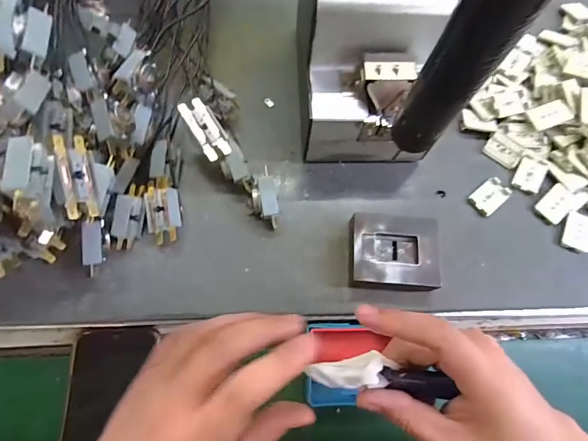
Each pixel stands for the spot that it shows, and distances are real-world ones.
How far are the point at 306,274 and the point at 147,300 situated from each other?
148 mm

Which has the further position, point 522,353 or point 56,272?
point 522,353

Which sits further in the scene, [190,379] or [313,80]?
[313,80]

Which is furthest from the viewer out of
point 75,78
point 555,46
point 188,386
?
point 555,46

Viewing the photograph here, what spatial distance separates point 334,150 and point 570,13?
36.9 cm

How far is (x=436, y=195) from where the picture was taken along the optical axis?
0.40 metres

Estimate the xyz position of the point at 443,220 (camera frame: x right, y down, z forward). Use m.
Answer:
(0.153, 0.000, 0.391)

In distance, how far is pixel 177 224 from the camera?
1.157 ft

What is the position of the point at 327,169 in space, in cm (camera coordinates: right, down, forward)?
(3.5, -5.4, 40.2)

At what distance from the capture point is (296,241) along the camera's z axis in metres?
0.38

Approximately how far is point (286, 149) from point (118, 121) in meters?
0.17

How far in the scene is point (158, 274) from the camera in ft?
1.16

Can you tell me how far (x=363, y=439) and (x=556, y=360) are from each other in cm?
21.6

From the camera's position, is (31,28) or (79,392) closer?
(31,28)

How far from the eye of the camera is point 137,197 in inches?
13.78

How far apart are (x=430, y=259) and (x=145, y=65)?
0.31m

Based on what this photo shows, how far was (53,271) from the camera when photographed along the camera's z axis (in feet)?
1.13

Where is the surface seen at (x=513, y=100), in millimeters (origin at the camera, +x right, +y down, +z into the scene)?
(239, -131, 415)

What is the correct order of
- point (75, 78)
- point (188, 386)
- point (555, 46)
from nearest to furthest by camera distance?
point (188, 386) < point (75, 78) < point (555, 46)

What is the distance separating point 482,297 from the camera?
0.37m

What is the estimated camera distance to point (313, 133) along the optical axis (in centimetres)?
34.7

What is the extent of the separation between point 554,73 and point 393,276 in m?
0.31

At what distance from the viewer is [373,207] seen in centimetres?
39.5
